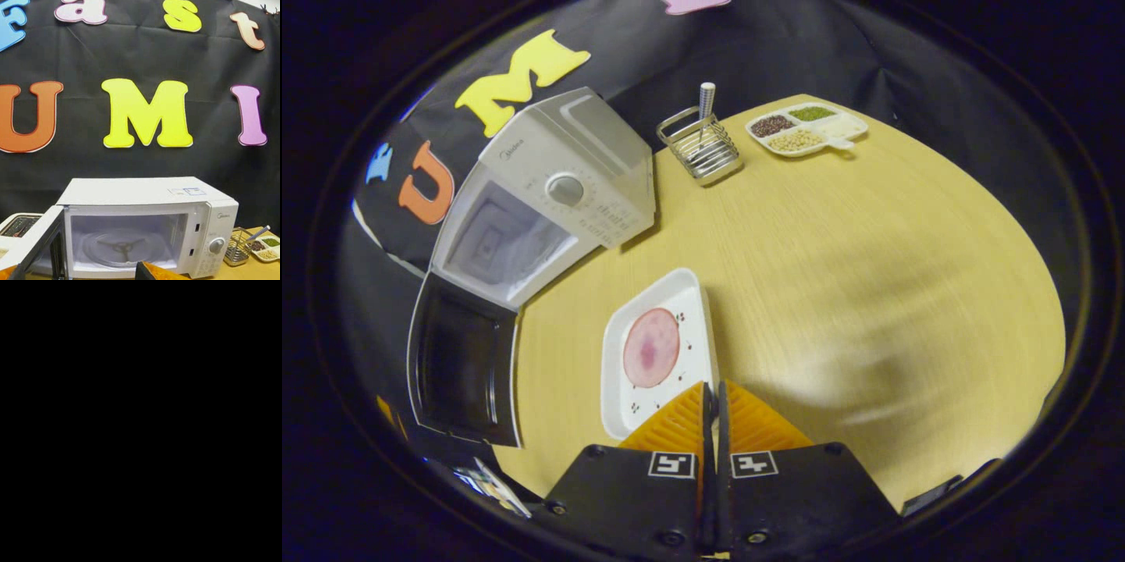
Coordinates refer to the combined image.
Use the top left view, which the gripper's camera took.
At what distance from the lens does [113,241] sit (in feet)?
1.844

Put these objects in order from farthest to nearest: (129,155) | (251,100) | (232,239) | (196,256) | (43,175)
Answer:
(251,100) > (129,155) > (43,175) > (232,239) > (196,256)

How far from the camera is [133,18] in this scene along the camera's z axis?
825 mm

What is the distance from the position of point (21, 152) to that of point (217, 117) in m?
0.757

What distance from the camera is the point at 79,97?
0.765 meters

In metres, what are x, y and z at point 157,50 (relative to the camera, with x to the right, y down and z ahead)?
(0.091, -0.413, 0.846)

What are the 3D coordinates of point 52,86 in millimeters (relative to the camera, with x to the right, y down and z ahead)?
(-302, -227, 738)

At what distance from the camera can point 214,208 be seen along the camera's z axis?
1.413ft

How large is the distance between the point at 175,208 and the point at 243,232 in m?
0.313

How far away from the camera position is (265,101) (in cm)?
90.8

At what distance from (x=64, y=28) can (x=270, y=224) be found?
52.96 inches

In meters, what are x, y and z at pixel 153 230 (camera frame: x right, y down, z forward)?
(0.050, 0.295, 0.604)

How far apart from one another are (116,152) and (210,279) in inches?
21.90

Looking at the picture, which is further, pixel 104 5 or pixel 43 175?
pixel 104 5

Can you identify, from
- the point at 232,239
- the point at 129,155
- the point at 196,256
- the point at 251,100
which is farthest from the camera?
the point at 251,100

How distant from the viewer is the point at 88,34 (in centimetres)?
78.3

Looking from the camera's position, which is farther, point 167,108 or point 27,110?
point 167,108

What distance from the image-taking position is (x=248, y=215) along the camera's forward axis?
34.75 inches

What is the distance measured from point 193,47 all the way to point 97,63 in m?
0.421

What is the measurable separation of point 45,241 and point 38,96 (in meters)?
0.608

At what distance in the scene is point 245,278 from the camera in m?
0.443

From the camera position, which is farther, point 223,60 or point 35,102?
point 223,60

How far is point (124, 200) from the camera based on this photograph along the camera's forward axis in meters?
0.439
